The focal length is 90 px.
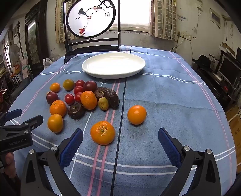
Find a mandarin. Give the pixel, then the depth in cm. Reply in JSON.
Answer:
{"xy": [102, 132], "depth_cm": 14.2}

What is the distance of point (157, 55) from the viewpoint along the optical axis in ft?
1.717

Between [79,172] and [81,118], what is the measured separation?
0.394 feet

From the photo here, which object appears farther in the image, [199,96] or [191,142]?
[199,96]

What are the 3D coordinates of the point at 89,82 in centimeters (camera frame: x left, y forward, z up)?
(8.4, 23.7, 5.5)

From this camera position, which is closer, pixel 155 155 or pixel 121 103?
pixel 155 155

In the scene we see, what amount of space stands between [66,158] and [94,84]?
0.663 ft

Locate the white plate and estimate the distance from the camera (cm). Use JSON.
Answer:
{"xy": [114, 65], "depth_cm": 37.6}

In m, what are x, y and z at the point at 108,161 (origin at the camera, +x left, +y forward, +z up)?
(0.020, 0.131, -0.098)

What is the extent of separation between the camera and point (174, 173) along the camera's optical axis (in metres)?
0.103

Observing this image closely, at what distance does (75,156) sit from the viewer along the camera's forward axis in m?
0.132

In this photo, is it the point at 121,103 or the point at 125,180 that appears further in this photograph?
the point at 121,103

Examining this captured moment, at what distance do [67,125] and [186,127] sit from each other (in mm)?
271

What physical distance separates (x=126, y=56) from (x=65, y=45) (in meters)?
0.410

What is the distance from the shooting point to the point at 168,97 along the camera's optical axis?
0.239 m

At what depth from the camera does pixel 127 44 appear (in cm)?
104.2

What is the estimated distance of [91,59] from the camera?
389 millimetres

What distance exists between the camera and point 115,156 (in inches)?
5.46

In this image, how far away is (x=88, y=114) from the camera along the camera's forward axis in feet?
0.672
